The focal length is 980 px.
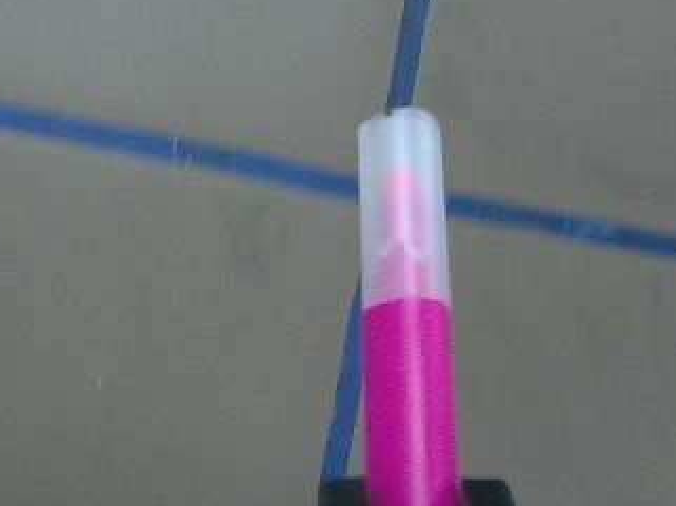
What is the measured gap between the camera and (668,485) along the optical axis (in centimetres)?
40.8

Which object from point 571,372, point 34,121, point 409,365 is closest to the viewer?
point 409,365

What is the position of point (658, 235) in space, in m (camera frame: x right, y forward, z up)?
(0.133, 0.407, 0.008)

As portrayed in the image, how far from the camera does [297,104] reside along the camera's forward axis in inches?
15.30

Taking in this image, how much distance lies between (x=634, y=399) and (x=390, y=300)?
0.277 m

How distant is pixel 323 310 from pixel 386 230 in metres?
0.228

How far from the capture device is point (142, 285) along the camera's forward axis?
38.3 cm

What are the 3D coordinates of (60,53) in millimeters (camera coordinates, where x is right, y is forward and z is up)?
(-108, 378, 78)

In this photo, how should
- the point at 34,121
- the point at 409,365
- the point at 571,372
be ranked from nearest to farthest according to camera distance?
the point at 409,365 < the point at 34,121 < the point at 571,372

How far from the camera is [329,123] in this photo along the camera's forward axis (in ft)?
1.280

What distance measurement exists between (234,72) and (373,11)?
0.202ft

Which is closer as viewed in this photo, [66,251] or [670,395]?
[66,251]

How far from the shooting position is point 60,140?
37.8 cm

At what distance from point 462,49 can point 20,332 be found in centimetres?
20.7

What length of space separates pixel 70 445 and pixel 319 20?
0.630 feet

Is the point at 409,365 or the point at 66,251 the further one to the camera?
the point at 66,251

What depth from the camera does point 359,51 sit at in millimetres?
391

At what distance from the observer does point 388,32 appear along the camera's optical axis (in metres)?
0.392

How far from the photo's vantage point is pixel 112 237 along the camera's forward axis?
381 mm

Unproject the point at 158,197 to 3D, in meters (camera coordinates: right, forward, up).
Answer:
(-0.070, 0.383, 0.022)

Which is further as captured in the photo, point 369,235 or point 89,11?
point 89,11

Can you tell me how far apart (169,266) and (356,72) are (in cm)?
10.7

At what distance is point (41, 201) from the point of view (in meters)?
0.378
